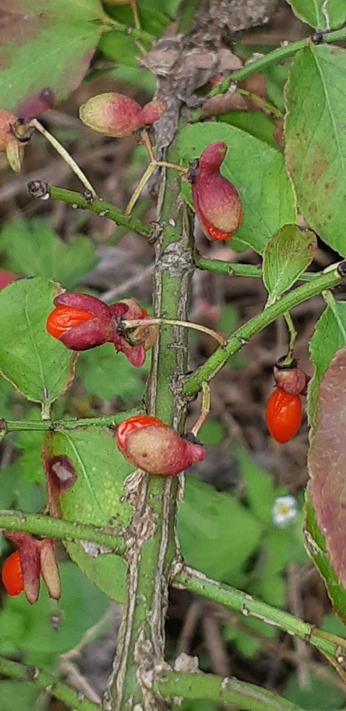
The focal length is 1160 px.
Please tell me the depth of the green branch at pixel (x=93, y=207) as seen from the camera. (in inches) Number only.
5.0

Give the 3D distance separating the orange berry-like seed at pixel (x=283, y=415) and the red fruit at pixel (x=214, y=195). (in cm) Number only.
3.1

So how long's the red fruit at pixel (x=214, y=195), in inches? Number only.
0.4

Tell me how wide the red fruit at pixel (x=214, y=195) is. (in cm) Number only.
0.5

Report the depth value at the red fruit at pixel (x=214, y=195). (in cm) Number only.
12.5

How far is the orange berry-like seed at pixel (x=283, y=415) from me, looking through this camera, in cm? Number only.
14.1

